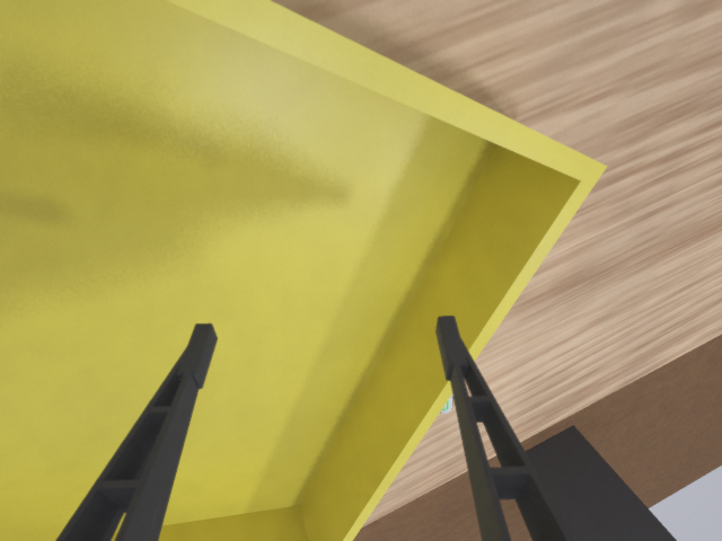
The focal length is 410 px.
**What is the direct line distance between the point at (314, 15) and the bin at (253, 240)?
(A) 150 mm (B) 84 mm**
B

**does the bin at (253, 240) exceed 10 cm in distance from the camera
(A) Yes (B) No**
A

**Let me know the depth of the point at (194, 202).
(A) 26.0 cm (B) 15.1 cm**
B

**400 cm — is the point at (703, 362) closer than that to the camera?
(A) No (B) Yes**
B

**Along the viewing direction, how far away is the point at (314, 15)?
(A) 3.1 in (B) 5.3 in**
B

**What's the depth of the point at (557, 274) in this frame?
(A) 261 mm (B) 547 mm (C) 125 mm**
A

